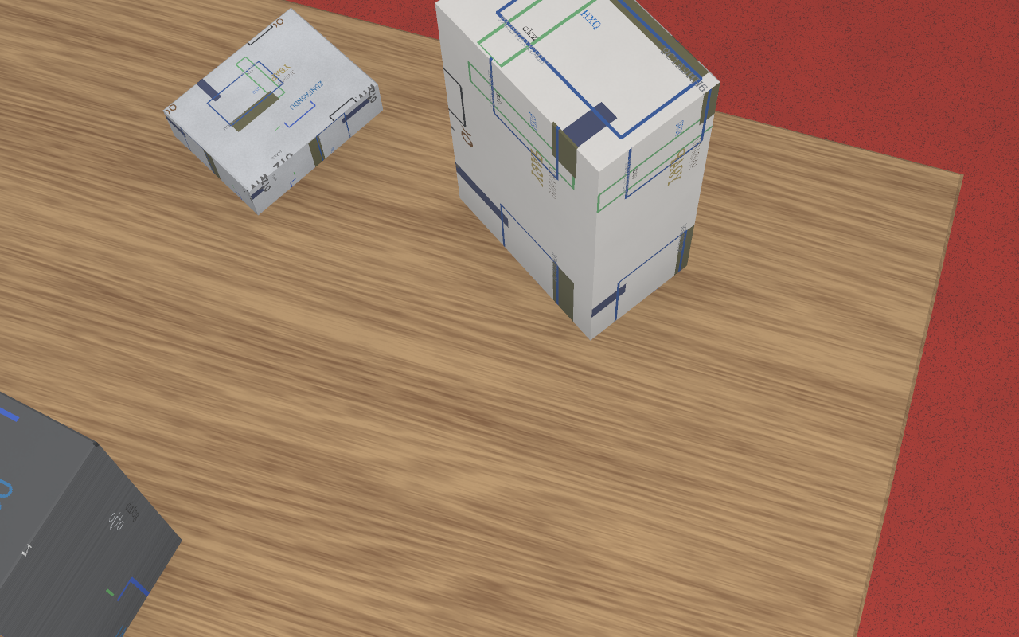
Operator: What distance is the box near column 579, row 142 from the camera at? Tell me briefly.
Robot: Roughly 57.4 centimeters.
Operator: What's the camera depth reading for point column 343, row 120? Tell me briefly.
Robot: Roughly 75.2 centimeters.
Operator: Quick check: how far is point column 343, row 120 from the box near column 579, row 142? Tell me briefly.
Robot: Looks like 21.2 centimeters.
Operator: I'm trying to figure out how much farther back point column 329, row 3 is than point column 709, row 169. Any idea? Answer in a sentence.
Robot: Point column 329, row 3 sits 79.8 centimeters further back.
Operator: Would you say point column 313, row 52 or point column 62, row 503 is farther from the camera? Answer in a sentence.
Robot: Point column 313, row 52 lies farther out.
